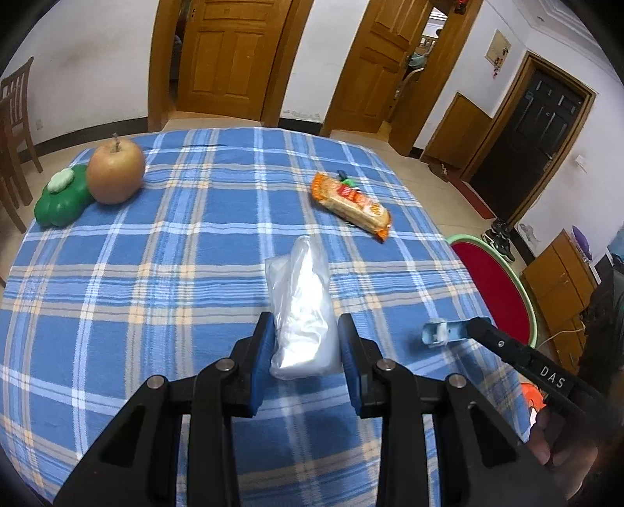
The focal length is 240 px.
Question: Laying a cloth over one half of the frame, left or right, which half leaves the apple located at (x=116, y=169) uncovered?
Answer: Right.

Question: Which side edge of the image, left or right, would the apple located at (x=116, y=169) reach first if pushed sideways along the shortest route out?
Answer: Left.

